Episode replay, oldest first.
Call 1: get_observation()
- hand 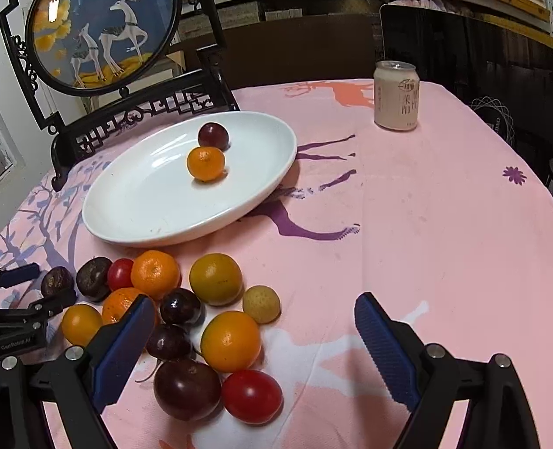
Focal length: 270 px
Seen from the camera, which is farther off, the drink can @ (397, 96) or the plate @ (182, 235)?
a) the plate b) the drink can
b

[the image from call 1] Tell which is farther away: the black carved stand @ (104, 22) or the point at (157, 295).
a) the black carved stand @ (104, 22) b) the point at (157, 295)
a

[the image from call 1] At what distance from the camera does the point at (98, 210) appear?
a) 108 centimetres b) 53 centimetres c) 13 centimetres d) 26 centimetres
d

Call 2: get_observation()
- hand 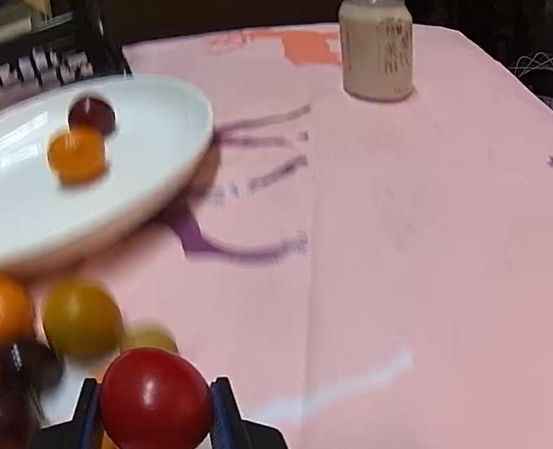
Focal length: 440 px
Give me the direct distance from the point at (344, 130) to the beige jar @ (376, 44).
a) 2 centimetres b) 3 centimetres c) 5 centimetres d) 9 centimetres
d

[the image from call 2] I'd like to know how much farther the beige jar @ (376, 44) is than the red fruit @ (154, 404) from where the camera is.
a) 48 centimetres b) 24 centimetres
b

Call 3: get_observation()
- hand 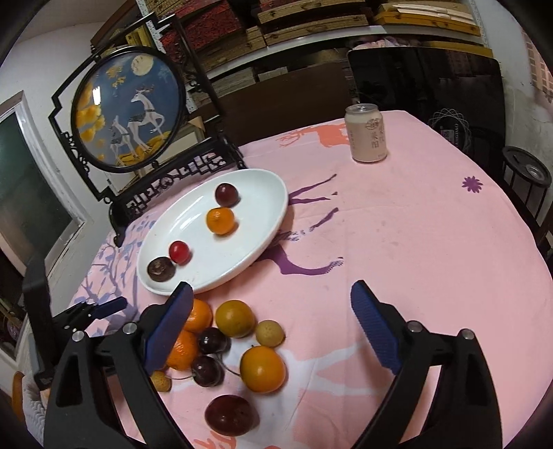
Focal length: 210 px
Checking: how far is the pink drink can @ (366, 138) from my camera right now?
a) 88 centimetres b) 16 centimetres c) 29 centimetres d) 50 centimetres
c

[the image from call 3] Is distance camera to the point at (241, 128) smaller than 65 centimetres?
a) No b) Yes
a

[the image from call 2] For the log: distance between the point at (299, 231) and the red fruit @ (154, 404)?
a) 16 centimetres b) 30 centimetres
a

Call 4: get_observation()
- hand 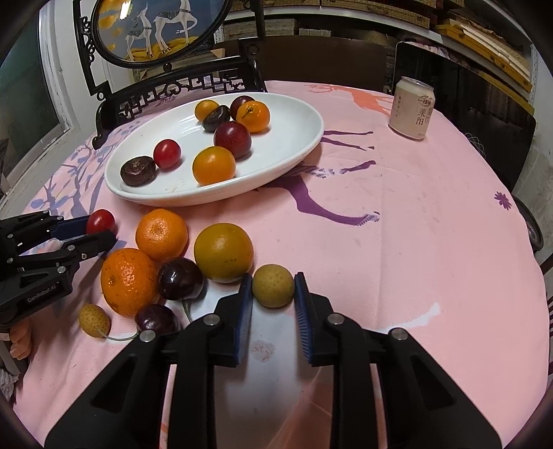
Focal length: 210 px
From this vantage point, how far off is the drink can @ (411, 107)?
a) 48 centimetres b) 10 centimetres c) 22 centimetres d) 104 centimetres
c

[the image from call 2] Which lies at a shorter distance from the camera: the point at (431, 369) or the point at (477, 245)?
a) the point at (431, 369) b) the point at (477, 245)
a

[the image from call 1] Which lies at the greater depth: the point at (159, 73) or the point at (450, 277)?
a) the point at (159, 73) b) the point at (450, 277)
a

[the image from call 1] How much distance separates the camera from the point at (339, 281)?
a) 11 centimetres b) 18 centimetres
b

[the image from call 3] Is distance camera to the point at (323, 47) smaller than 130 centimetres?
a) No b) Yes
b

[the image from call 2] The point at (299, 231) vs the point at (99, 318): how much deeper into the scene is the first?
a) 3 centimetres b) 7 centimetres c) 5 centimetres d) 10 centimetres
b

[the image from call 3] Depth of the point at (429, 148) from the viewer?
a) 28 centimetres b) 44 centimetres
a

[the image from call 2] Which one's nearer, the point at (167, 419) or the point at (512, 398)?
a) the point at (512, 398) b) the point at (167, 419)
b

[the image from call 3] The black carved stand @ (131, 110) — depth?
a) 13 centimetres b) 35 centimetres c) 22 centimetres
b

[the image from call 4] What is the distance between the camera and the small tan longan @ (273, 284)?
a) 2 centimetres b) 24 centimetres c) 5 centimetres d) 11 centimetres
d

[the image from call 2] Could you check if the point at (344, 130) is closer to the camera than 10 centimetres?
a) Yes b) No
b

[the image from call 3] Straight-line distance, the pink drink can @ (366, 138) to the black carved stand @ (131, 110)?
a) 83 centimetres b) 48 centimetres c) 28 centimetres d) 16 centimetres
b

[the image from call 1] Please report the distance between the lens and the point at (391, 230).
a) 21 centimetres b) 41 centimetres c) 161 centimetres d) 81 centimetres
a

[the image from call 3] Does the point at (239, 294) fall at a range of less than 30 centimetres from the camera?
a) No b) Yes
b

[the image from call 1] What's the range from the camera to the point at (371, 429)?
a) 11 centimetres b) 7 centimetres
a

